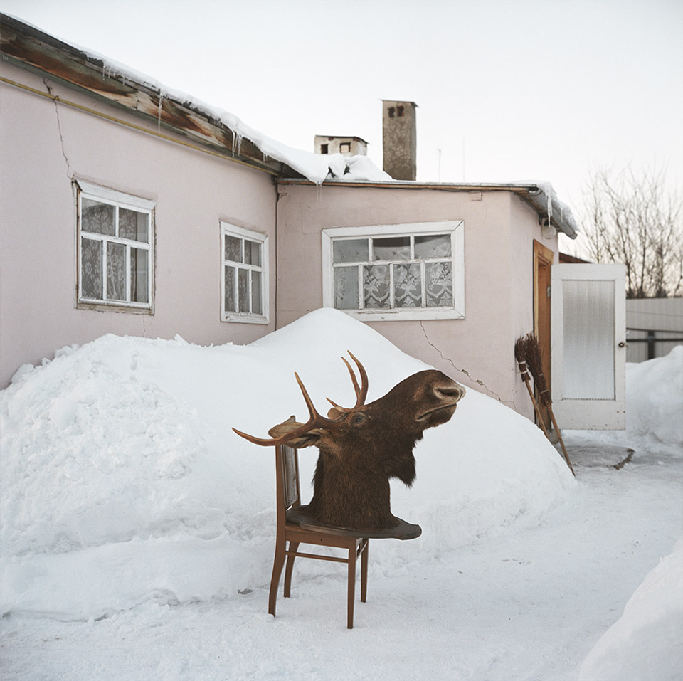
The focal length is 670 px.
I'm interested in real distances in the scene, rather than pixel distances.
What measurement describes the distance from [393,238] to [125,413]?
4.63 metres

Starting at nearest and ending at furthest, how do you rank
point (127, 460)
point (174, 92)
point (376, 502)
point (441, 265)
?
point (376, 502)
point (127, 460)
point (174, 92)
point (441, 265)

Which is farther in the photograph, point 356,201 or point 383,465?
point 356,201

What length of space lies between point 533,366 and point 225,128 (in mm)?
4504

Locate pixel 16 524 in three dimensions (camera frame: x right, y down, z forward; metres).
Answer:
(-1.90, 1.07, 3.89)

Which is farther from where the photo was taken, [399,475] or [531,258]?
[531,258]

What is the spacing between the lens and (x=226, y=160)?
7.59m

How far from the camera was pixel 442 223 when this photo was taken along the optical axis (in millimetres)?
8000

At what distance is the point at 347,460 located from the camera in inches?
138

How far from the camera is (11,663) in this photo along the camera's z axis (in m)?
3.02

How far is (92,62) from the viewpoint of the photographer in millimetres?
5574

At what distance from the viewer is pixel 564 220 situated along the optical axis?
955 cm

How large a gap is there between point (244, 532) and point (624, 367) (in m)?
6.69

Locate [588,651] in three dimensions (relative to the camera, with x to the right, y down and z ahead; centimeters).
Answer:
(118, 149, 319)

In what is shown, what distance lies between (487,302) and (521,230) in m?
1.28

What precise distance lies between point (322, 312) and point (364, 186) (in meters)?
1.89

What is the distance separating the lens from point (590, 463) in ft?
27.3

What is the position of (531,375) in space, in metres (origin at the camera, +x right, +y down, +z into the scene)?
(2.49, 0.46, 8.70)

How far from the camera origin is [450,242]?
26.3ft

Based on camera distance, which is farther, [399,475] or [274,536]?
[274,536]

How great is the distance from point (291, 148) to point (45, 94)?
3.44 metres

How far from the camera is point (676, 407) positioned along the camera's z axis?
10219 millimetres

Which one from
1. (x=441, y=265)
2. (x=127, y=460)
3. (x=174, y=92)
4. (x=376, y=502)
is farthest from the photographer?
(x=441, y=265)
